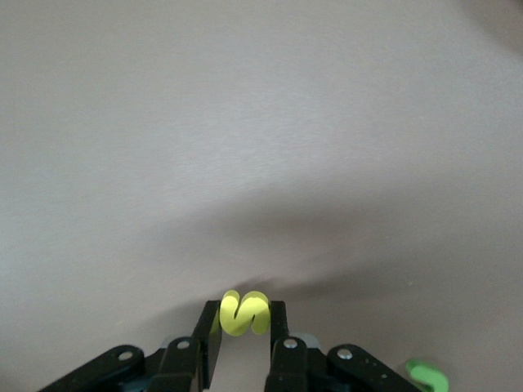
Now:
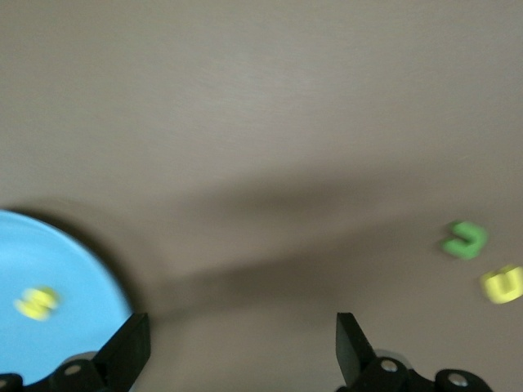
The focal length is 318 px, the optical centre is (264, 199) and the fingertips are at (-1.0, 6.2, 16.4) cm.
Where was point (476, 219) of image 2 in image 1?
[435, 363]
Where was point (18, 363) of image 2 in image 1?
out of view
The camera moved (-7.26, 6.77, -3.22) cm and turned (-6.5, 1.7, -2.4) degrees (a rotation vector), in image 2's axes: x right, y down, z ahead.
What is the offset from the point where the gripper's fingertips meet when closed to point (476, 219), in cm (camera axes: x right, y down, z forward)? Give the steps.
Same point in image 1: (435, 363)
Lens distortion: small
With the camera's turn undone = (435, 363) rotated by (6.5, -1.7, 2.4) degrees = (409, 324)
Shift in y = 324 − 219 = 105 px
Pixels from centre = 324 − 199 = 125 px
Depth = (focal length × move down − pixels from centre × move ahead) / shift = (318 × 6.77 − 125 × (-3.22)) / 105 = (2152.86 − (-402.5)) / 105 = 2555.36 / 105 = 24.3 cm
Right of the camera ≈ 16.5 cm
Down from the camera ≈ 1.5 cm
Offset = (right, down, depth) − fingertips = (16.5, 1.5, 24.3) − (-1.0, 6.2, 16.4) = (17.5, -4.7, 7.9) cm
If I closed now, would that point be between the fingertips? no
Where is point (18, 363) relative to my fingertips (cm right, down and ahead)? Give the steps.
Same point in image 1: out of view, so can't triangulate
Estimated depth ≈ 25.6 cm
Right of the camera ≈ -20.0 cm
Down from the camera ≈ 13.3 cm
Offset = (right, down, depth) − fingertips = (-20.0, 13.3, 25.6) − (-1.0, 6.2, 16.4) = (-19.0, 7.1, 9.2) cm
If I closed now, would that point be between the fingertips? no
